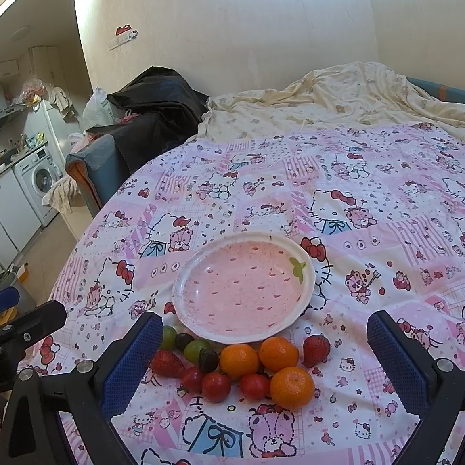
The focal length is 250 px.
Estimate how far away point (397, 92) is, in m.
1.040
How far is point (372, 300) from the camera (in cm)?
29.3
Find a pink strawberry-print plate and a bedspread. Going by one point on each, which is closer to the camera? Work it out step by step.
Pink strawberry-print plate: pixel (190, 317), depth ≈ 30.6 cm
Bedspread: pixel (396, 225), depth ≈ 37.2 cm
Compare the depths: 30.6 < 37.2
Closer: pink strawberry-print plate
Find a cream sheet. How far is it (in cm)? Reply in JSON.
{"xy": [356, 95], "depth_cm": 115.3}
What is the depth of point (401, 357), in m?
0.075
